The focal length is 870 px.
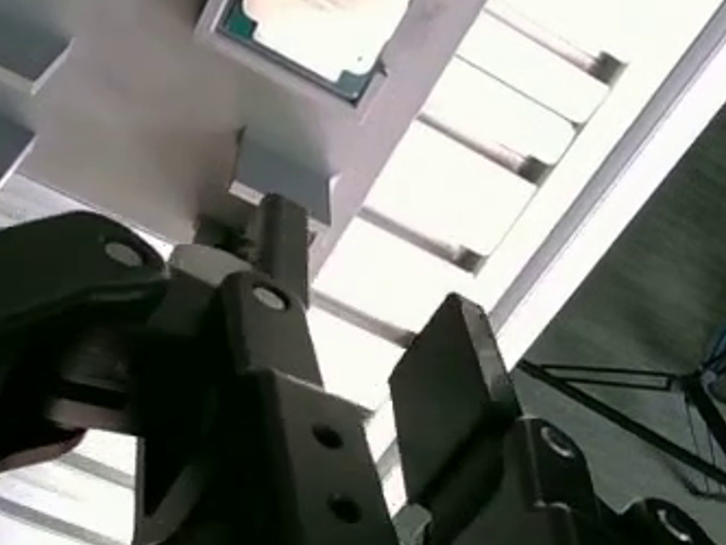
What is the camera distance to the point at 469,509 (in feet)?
0.401

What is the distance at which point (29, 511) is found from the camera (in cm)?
37.1

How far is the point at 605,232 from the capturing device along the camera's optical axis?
320 millimetres

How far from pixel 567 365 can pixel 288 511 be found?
120.9 centimetres

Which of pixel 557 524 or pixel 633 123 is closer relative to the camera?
pixel 557 524

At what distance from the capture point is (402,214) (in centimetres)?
31.3

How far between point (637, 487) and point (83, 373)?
1.551 meters

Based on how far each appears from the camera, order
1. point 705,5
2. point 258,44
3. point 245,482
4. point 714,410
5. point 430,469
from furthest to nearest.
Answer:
point 714,410
point 705,5
point 258,44
point 430,469
point 245,482

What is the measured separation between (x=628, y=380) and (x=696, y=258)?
0.200 meters

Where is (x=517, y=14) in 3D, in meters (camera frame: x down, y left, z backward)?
(-0.081, -0.048, -0.282)

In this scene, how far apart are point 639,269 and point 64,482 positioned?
1.073m

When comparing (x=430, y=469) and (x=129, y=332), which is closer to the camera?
(x=129, y=332)

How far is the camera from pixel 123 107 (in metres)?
0.282

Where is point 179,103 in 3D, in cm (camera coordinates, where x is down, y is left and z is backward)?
(-5.5, 6.0, -28.2)

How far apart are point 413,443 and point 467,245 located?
7.19 inches

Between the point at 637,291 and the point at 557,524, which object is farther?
the point at 637,291

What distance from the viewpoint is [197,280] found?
117 mm

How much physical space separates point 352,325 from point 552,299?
7.6 cm

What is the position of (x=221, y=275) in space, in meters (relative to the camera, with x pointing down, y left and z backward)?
(0.001, 0.020, -0.120)

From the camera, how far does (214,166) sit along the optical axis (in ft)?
0.961

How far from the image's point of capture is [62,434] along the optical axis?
0.338 feet

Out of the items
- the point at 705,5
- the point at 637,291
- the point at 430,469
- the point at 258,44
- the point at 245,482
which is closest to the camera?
the point at 245,482

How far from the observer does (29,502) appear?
368 millimetres
